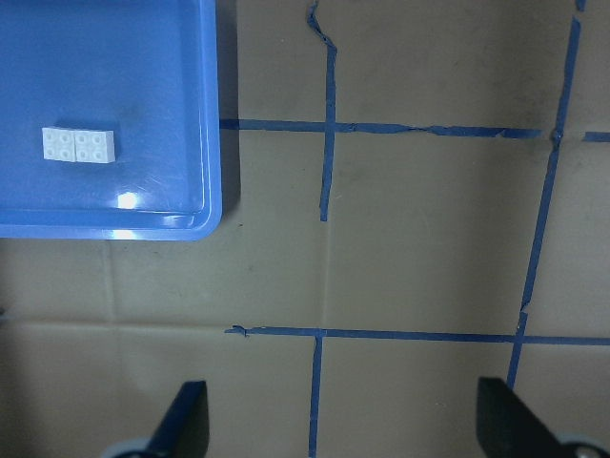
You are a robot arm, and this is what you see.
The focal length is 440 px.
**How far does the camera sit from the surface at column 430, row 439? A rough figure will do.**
57 centimeters

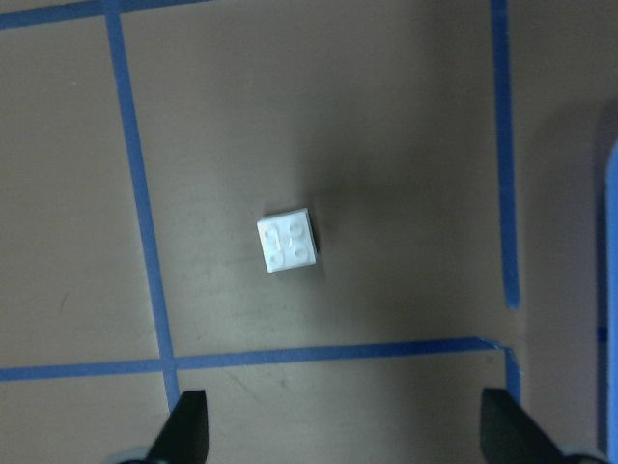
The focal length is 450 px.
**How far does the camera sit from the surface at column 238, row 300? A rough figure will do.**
31 centimeters

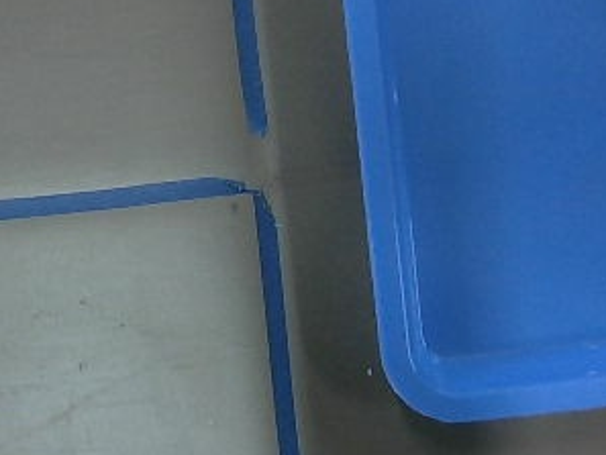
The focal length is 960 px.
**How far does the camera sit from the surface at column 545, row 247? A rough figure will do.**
48 centimeters

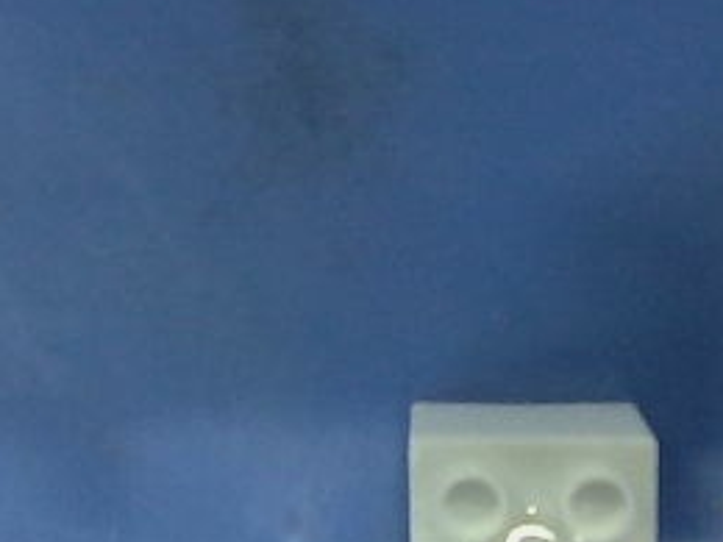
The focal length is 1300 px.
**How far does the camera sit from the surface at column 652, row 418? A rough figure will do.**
19 centimeters

